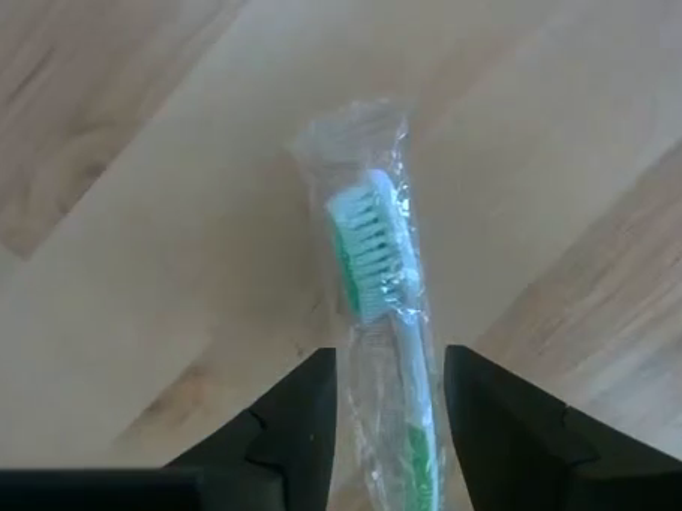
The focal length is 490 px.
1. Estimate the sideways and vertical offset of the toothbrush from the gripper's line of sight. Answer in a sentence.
The end effector points straight at the toothbrush after shifting 0.4 cm to the left and 2.2 cm up.
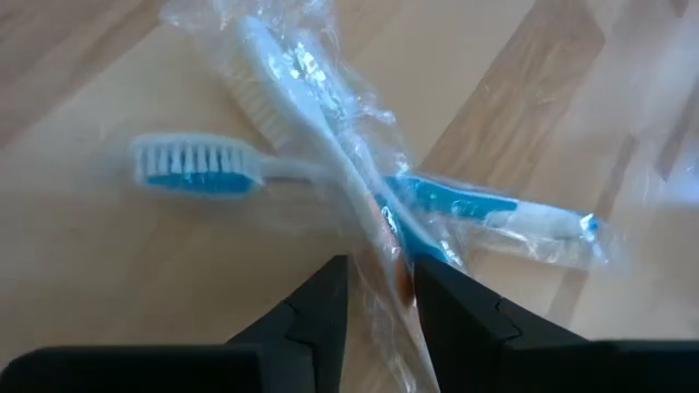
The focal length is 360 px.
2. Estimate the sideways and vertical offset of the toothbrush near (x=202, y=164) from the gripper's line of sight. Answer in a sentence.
The end effector points straight at the toothbrush near (x=202, y=164) after shifting 5.0 cm to the left and 3.2 cm up.
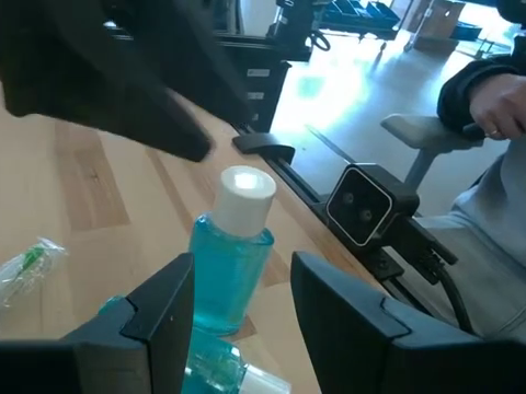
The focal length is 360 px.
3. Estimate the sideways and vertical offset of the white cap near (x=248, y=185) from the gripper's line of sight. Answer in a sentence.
The end effector points straight at the white cap near (x=248, y=185) after shifting 0.2 cm to the right and 1.5 cm up.
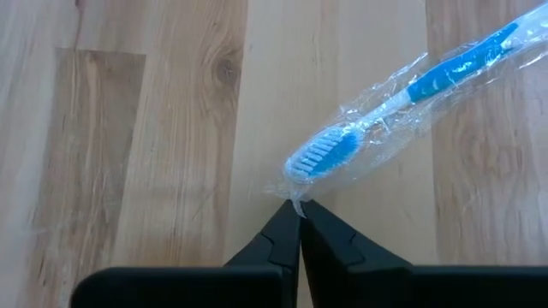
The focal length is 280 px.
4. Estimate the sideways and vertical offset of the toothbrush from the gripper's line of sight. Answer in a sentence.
The end effector points straight at the toothbrush after shifting 1.3 cm to the right and 1.8 cm up.
